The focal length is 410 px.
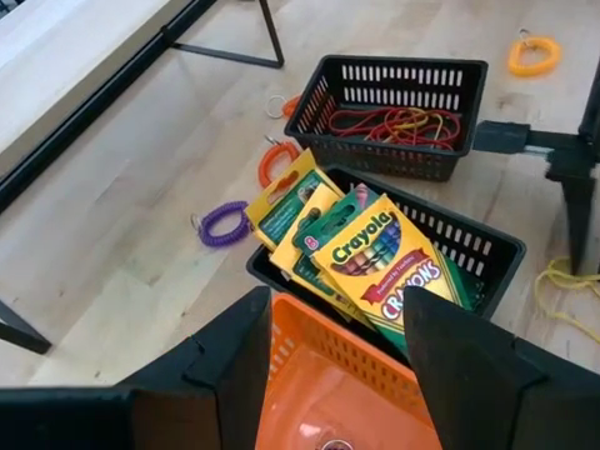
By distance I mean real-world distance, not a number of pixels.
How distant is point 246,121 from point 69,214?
220 millimetres

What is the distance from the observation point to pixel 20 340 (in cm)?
33.0

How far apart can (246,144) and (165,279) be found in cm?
16.8

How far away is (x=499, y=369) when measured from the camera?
0.064 meters

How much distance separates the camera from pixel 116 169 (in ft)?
1.519

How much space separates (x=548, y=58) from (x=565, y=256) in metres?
0.230

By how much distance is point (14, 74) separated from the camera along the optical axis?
1.079ft

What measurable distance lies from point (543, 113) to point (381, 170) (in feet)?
0.528

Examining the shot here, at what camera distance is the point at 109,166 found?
467 mm

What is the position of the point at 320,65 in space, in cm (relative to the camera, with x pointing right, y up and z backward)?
(2.0, 15.5, -39.4)

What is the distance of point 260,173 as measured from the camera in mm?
402

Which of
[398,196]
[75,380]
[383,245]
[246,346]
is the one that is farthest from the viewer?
[75,380]

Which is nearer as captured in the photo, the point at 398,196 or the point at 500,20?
the point at 398,196

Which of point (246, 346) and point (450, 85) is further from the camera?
point (450, 85)

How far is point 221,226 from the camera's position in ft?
1.251

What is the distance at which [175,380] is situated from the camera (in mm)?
59

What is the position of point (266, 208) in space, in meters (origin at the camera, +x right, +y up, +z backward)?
(-0.024, 0.012, -0.287)

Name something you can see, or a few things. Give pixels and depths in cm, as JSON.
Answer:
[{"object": "orange tray", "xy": [333, 394], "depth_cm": 27.5}]
